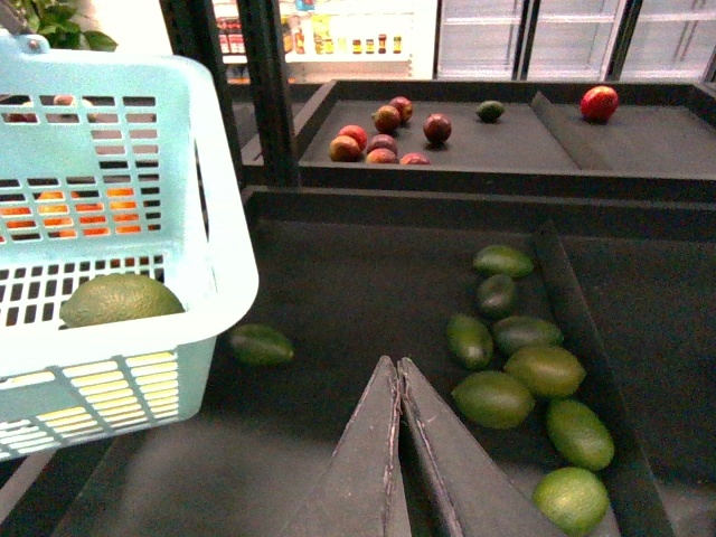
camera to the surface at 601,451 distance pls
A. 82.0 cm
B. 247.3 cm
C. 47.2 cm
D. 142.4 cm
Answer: C.
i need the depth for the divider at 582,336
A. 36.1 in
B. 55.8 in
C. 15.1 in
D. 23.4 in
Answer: D.
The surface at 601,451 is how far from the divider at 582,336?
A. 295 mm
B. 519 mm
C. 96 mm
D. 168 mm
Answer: D.
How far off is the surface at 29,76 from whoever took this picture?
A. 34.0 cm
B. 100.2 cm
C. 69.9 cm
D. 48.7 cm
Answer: A.
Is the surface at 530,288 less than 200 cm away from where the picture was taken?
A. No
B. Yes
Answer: B.
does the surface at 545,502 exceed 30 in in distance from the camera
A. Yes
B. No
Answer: B.
